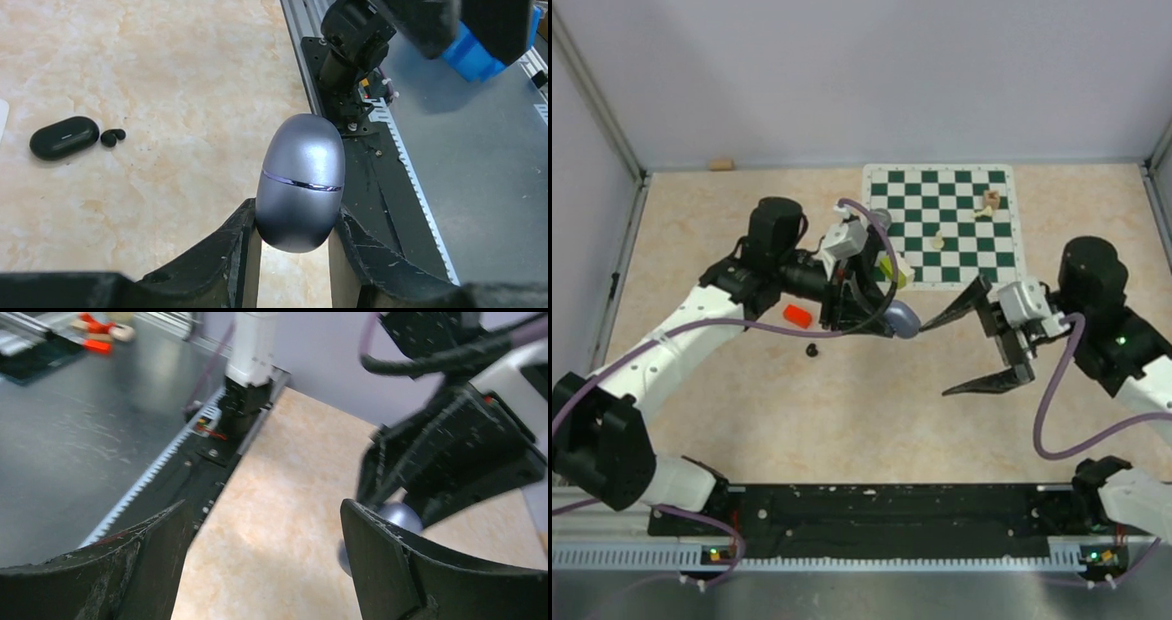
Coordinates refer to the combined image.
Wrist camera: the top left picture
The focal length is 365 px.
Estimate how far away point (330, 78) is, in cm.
52.9
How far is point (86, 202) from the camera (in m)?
0.373
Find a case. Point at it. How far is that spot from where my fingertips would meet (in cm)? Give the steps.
Where the fingertips would meet: at (293, 211), depth ≈ 14.9 cm
Case: at (301, 180), depth ≈ 10.7 cm
Forward = object depth - fingertip depth = 10.7 - 14.9 = -4.2 cm
Right of the fingertips ≈ 0.2 cm
Down from the fingertips ≈ -1.5 cm
Straight-line distance = √(forward² + right² + down²) = √((-4.2)² + 0.2² + (-1.5)²) = 4.5 cm
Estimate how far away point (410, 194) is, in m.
0.494
